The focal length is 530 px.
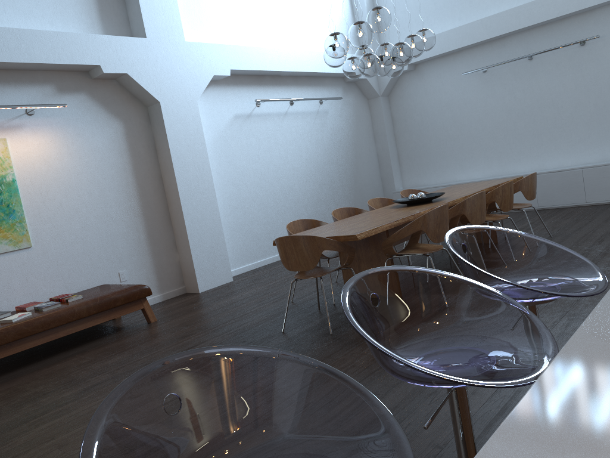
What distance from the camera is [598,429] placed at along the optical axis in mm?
789

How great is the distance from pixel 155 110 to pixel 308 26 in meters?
3.96

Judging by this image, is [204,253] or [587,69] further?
[587,69]

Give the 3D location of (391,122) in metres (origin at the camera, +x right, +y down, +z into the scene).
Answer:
(1.78, -2.19, 10.87)

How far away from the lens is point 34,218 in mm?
5856

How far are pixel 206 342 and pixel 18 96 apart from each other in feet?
11.6

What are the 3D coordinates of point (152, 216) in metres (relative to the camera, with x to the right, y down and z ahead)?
(-2.00, -0.17, 6.95)

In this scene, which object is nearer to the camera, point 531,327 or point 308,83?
point 531,327

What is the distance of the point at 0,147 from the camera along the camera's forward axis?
5.64 meters

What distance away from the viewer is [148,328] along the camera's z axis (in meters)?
5.59

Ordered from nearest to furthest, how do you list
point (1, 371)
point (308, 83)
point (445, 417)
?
1. point (445, 417)
2. point (1, 371)
3. point (308, 83)

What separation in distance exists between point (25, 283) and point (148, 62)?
3.05 meters

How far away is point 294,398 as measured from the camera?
41.6 inches

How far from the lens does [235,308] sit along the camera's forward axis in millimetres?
5815

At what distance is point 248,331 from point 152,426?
391cm

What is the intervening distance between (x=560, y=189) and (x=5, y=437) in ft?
27.1

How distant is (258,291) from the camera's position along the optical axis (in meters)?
6.44

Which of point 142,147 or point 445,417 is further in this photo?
point 142,147

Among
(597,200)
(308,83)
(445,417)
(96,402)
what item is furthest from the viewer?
(308,83)

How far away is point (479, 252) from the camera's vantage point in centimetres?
197

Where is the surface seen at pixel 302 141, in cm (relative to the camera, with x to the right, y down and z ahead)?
(-5, -154, 924)

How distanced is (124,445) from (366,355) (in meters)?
2.95

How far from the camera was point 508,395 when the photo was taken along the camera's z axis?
2.73 metres
